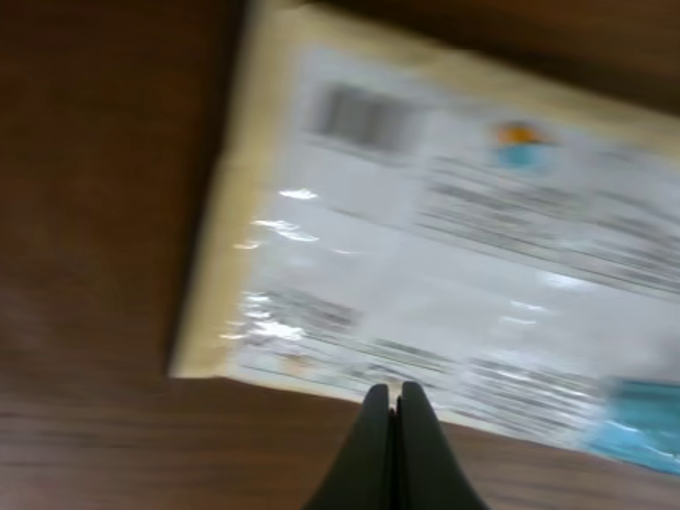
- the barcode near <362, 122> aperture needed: 0.8 in
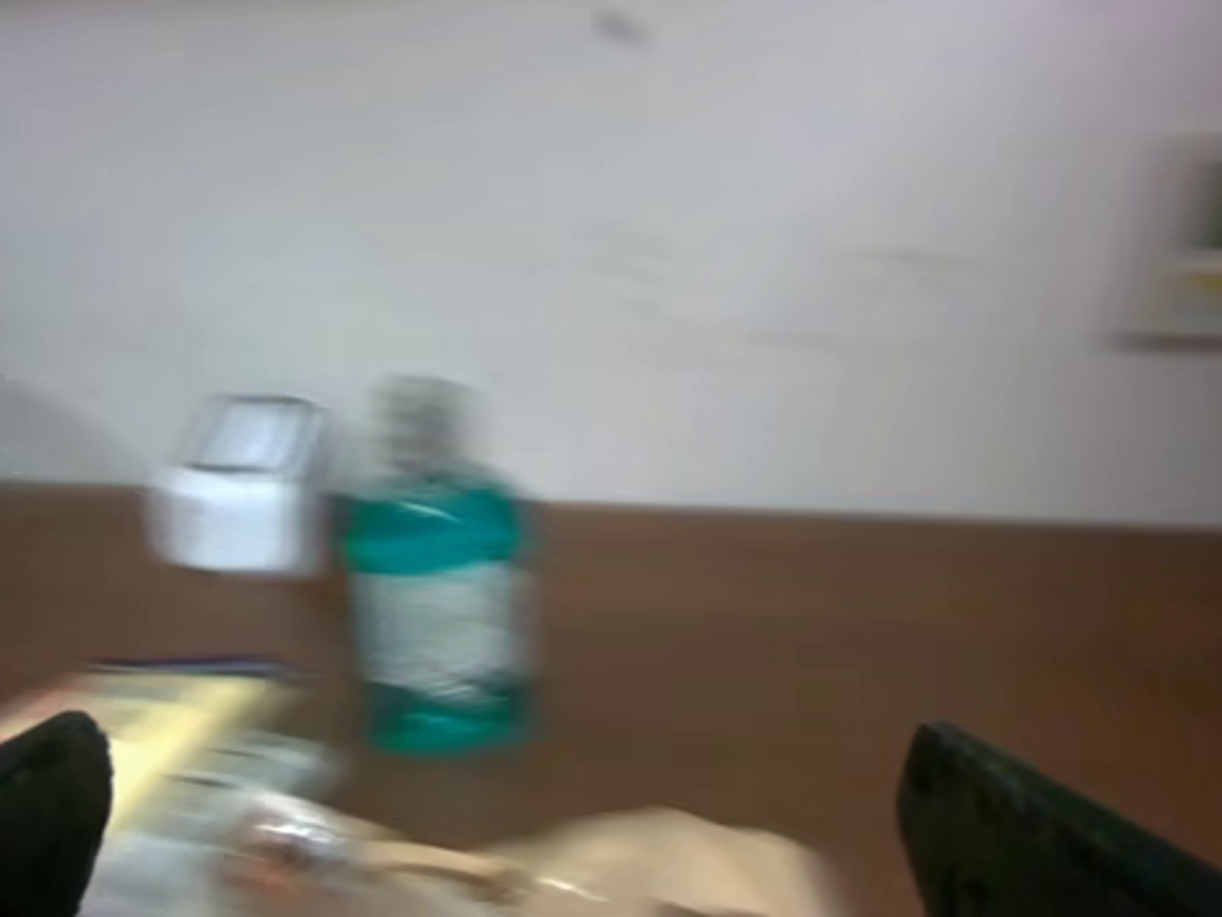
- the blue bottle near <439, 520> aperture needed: 2.9 in
